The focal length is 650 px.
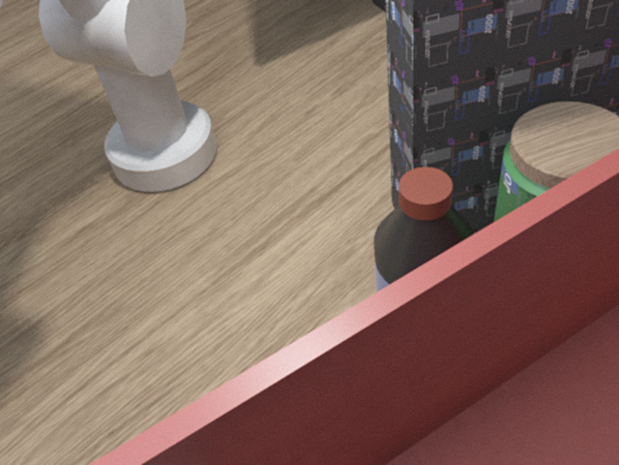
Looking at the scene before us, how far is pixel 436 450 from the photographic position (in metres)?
0.425

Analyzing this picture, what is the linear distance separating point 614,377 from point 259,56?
1.692 feet

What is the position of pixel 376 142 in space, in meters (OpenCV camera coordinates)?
(0.066, -0.088, 0.637)

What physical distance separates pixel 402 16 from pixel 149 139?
29.1 cm

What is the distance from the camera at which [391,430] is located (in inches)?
15.43

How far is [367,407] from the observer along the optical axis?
1.156 ft

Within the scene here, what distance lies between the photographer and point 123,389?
19.10 inches

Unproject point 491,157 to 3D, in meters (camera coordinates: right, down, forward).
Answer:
(0.136, -0.056, 0.485)

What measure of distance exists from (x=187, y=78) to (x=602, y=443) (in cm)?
56.4

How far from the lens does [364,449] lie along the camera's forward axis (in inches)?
15.22

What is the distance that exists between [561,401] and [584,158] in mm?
163

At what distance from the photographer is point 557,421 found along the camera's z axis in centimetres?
42.9

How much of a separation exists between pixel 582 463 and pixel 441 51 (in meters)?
0.273

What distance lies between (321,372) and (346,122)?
0.405 meters

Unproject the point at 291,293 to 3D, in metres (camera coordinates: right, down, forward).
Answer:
(-0.015, 0.049, 0.527)

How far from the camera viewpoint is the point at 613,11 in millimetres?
415

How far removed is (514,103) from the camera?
0.452m

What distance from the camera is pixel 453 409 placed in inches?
16.84
